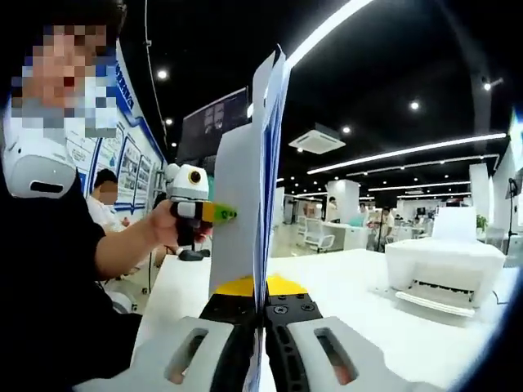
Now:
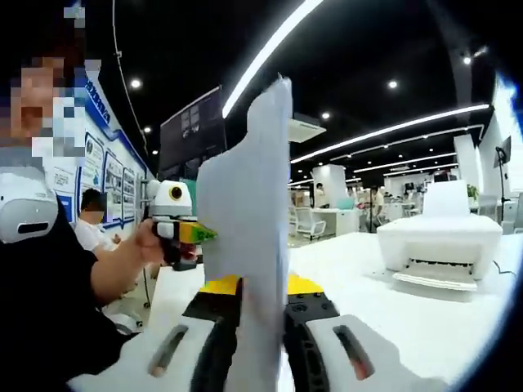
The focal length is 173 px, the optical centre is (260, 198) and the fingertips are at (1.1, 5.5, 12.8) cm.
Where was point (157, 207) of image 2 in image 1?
[175, 189]
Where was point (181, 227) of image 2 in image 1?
[205, 206]
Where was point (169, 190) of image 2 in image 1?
[189, 174]
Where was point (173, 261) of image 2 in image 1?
[185, 245]
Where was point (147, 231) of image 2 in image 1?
[163, 212]
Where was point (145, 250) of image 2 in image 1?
[159, 231]
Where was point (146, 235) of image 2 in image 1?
[162, 216]
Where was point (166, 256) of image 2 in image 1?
[179, 237]
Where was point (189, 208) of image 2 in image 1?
[206, 193]
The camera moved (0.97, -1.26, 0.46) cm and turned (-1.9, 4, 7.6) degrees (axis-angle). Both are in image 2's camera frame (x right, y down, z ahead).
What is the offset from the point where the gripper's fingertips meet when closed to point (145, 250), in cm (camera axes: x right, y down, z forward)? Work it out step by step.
Same point in image 1: (159, 231)
Lens distortion: too large to triangulate
Estimated depth ≈ 26.3 cm
Right of the camera ≈ -21.6 cm
Down from the camera ≈ 9.8 cm
From the fingertips = (right, down, depth) - fingertips = (-21.6, 9.8, 26.3) - (1.1, 5.5, 12.8) = (-22.7, 4.3, 13.5) cm
Between the fingers? no
